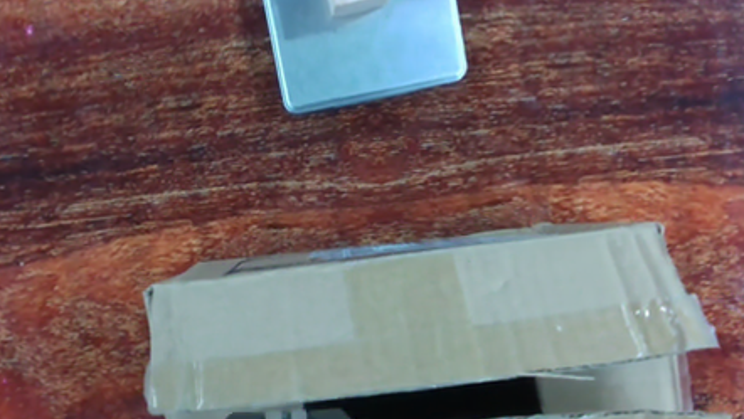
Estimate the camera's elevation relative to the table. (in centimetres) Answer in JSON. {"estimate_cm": 45.0}
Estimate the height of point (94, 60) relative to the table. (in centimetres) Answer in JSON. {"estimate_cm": 0.0}
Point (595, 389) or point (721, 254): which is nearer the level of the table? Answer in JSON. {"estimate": "point (721, 254)"}
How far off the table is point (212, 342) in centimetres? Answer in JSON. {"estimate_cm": 15.8}
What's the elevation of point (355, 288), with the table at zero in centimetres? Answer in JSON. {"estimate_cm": 14.9}
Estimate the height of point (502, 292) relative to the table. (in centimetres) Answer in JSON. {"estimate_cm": 15.5}
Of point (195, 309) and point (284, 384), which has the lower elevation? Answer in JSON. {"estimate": "point (195, 309)"}
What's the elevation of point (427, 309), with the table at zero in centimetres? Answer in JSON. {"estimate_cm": 15.6}
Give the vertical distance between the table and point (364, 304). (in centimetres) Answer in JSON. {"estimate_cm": 15.3}
